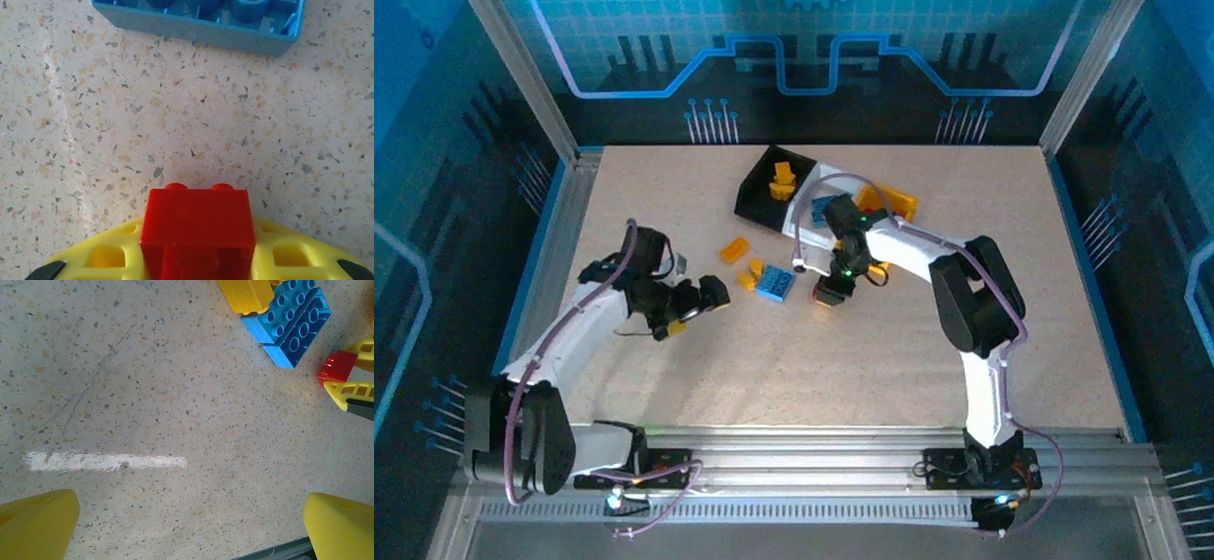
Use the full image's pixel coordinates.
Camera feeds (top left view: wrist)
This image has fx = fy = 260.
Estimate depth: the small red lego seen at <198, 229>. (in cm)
7.1 cm

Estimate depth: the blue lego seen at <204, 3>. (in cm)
8.1 cm

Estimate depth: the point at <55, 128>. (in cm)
11.0 cm

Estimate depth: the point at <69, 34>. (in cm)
10.6 cm

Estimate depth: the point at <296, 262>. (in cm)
6.7 cm

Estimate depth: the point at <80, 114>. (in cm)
10.9 cm

